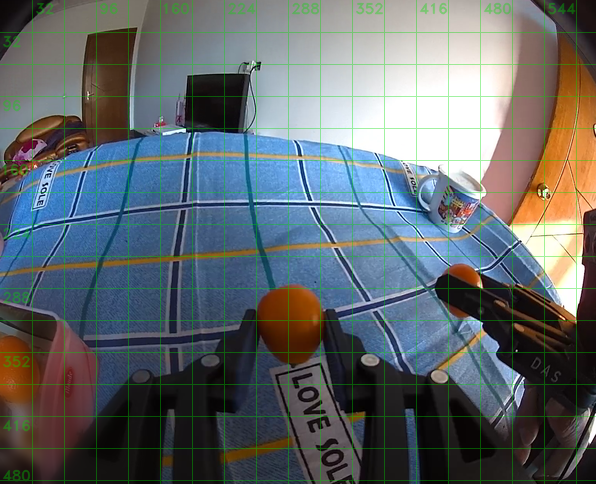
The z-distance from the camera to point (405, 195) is 386 mm.
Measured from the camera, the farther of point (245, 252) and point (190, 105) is point (190, 105).
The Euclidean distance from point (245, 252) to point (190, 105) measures 1973 mm.
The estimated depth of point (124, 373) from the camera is 98 mm.
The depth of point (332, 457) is 88 mm.
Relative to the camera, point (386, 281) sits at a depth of 217 mm.
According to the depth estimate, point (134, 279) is 155 mm from the camera.
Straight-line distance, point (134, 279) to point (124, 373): 80 mm.
